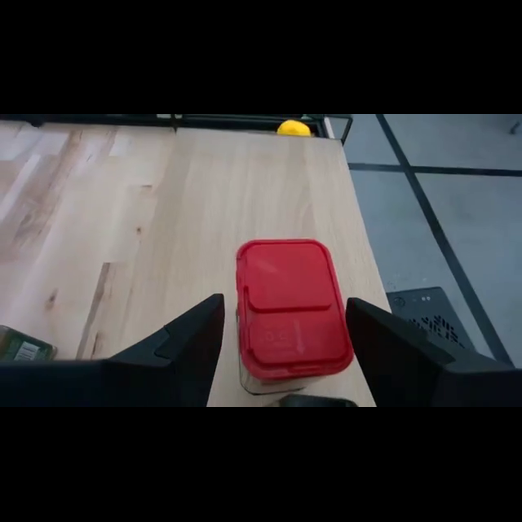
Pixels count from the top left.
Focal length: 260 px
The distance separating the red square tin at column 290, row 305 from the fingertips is 0.4 cm.
